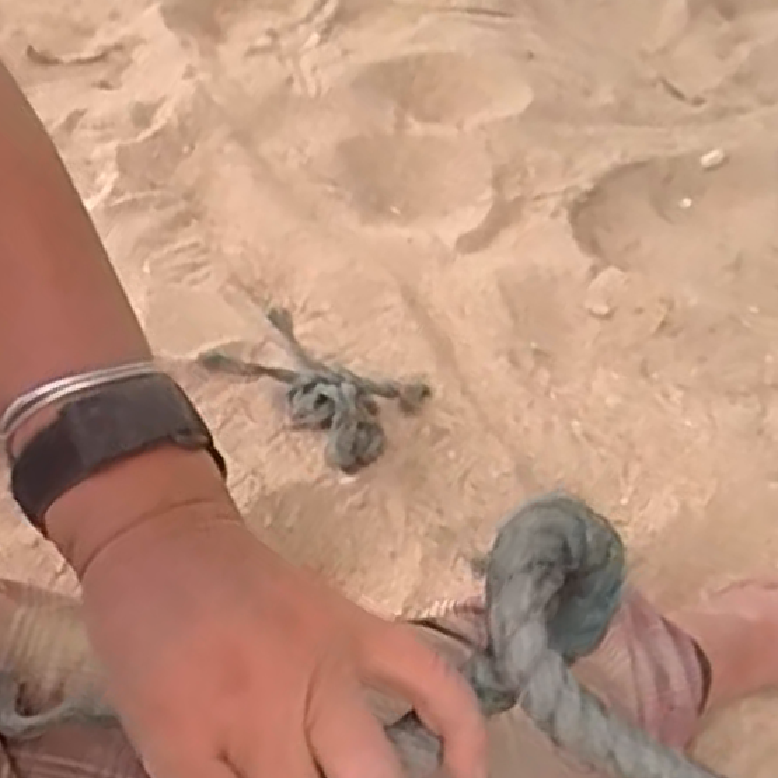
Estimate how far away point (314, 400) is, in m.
0.85
